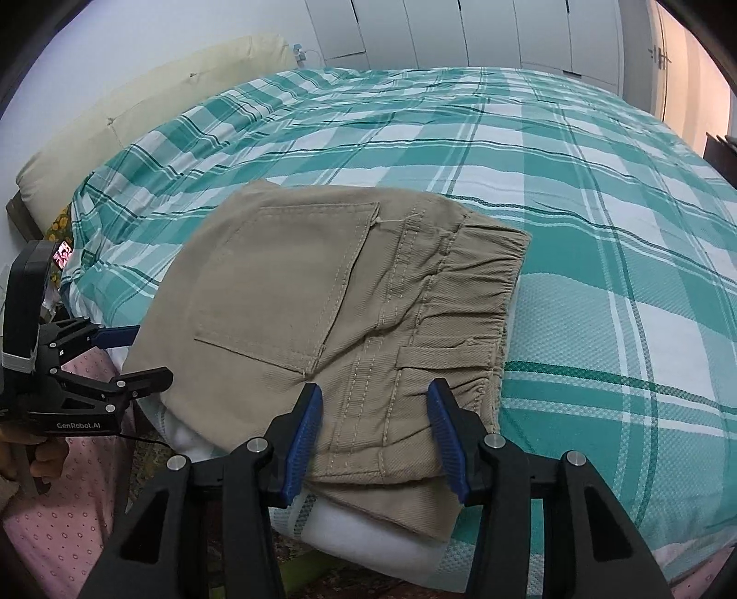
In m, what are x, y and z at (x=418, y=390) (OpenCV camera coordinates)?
(0.020, 0.033, 0.122)

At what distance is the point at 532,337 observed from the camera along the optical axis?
6.02 inches

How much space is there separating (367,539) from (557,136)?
56.4 centimetres

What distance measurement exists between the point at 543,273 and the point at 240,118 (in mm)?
1011

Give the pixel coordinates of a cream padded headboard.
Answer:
(115, 134)

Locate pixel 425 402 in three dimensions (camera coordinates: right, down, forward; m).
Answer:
(0.023, 0.038, 0.118)

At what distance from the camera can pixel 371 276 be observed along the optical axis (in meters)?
0.158

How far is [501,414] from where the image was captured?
5.15 inches

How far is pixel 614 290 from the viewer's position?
152mm

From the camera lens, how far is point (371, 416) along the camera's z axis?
0.121 m

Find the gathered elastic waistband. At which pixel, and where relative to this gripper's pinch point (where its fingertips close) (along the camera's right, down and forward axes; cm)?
[484, 276], offset (5.7, -5.7, 1.0)

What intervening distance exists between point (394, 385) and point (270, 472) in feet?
0.237

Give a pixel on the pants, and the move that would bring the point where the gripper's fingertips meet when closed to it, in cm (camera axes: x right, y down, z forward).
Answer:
(332, 314), offset (-2.3, -3.8, 2.3)

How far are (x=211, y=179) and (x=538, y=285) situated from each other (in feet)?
2.191

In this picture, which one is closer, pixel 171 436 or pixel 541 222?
pixel 171 436

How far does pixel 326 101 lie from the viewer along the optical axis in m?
0.766

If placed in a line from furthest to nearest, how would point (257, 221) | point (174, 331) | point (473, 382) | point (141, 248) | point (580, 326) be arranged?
point (141, 248), point (257, 221), point (174, 331), point (580, 326), point (473, 382)

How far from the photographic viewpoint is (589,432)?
0.108m

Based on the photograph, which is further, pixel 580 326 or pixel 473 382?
pixel 580 326

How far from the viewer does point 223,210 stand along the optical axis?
239 mm
